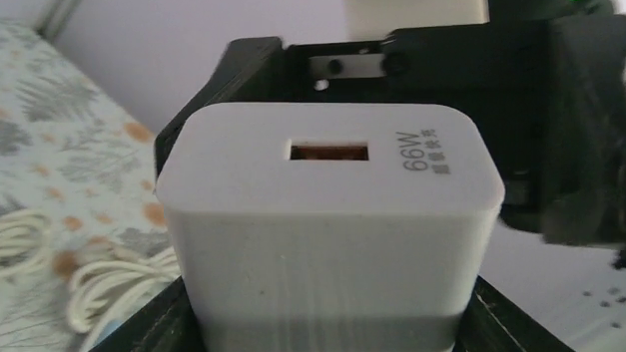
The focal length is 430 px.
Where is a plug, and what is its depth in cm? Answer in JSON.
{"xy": [331, 200], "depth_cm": 6.0}
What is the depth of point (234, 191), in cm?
6.1
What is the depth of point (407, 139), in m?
0.068
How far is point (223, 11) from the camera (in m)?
0.692
